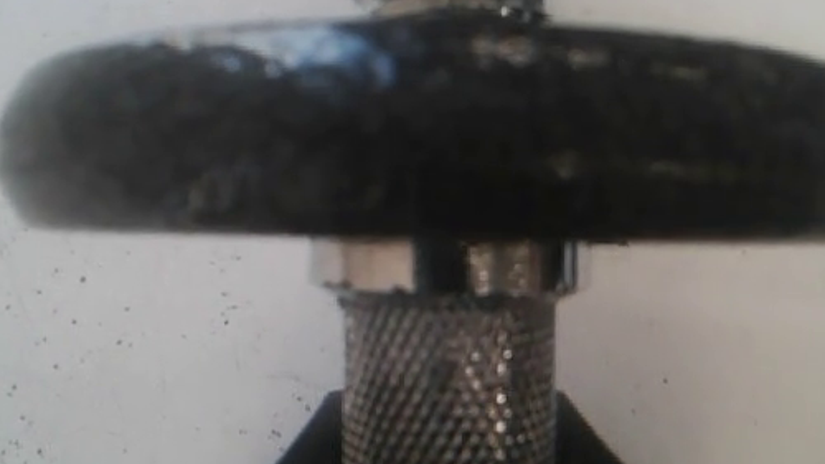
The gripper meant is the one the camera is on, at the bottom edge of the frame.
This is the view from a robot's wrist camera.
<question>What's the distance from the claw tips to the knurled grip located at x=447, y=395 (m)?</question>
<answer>0.043 meters.</answer>
